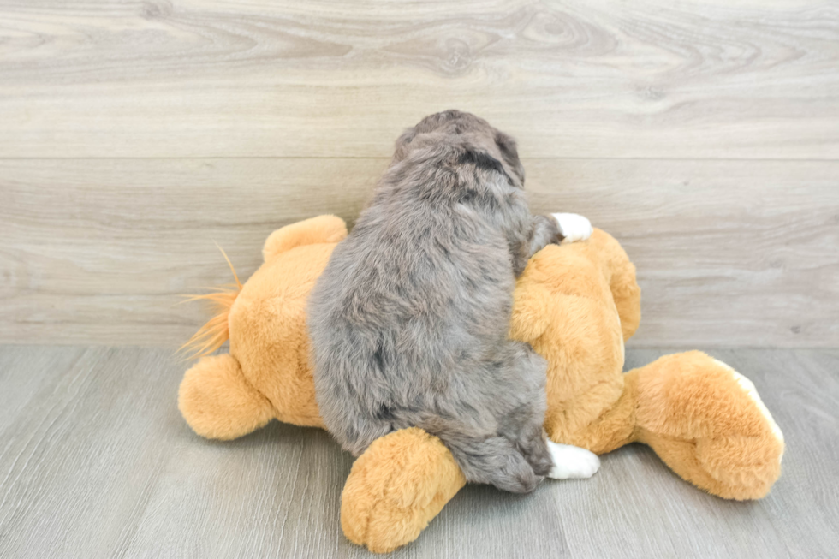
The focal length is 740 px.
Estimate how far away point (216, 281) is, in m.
0.74
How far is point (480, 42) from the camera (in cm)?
64.7
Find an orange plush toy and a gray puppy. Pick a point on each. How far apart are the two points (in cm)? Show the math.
Orange plush toy: pixel (546, 318), depth: about 55.9 cm
Gray puppy: pixel (442, 308), depth: about 51.8 cm
Gap across the image: about 8.1 cm
Depth gap = 55.9 - 51.8 = 4.1 cm
Total distance = sqrt(gap across the image^2 + depth gap^2) = sqrt(8.1^2 + 4.1^2) = 9.1 cm
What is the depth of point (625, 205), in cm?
70.1
